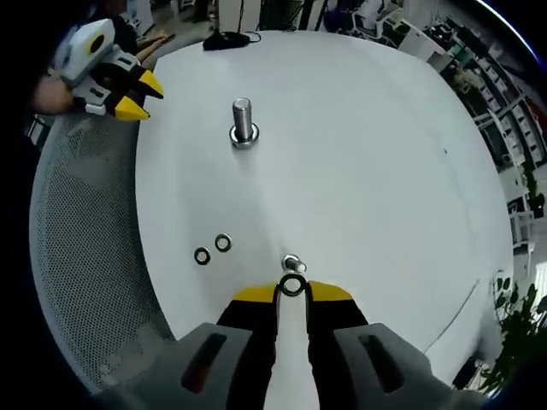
### Measured from the camera, is the surface at x=291, y=253 farther than the surface at x=414, y=207?
No.

### How far is the surface at x=264, y=139 from where the picture was taken? Measure in m.
0.225

### Depth of the surface at x=332, y=89 from the viewer? Measure in m.
0.272

### Is it the case that the surface at x=323, y=205 lies farther from the camera than the surface at x=257, y=79?
No.

### How far off is the surface at x=377, y=200 from whoever took this picture? Measure in m.
0.224

### What's the spatial distance between the surface at x=377, y=200 and the surface at x=257, y=79? Measure in m.
0.277

